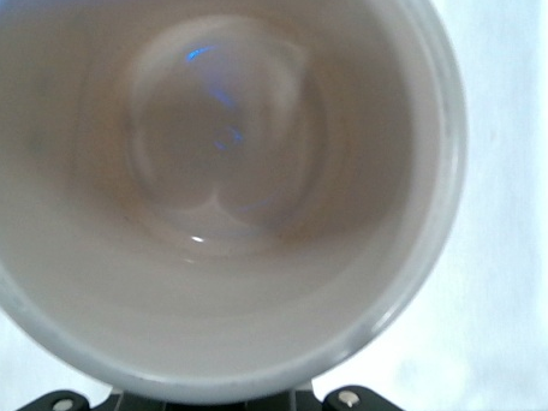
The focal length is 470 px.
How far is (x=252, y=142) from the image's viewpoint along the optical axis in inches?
6.15

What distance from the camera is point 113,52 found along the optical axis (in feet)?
0.414

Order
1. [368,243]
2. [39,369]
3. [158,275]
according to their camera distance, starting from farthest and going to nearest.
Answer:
[39,369], [368,243], [158,275]

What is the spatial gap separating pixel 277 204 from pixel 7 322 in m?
0.159

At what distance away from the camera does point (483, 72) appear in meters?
0.248

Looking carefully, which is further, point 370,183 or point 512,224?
point 512,224

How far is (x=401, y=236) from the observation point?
0.198 m

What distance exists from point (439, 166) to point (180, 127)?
11.1 centimetres

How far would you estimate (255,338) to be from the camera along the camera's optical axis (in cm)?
10.8

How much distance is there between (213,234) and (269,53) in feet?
0.206

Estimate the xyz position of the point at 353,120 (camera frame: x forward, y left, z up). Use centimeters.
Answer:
(15.0, -2.6, 2.7)

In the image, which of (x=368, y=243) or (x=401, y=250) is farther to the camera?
(x=401, y=250)

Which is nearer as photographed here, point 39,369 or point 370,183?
point 370,183

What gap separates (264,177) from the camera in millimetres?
159

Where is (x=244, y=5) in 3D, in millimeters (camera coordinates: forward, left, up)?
(136, 9, 60)

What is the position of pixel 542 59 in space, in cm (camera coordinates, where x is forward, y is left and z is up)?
(25.1, -14.4, 7.9)

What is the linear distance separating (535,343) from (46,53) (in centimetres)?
26.5

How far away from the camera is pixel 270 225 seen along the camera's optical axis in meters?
0.161

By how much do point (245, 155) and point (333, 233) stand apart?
3.9cm

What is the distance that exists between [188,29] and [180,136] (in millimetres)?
34

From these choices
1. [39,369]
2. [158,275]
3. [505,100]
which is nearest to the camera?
[158,275]

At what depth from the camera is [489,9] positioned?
0.247 m

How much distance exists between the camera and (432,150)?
7.73 inches
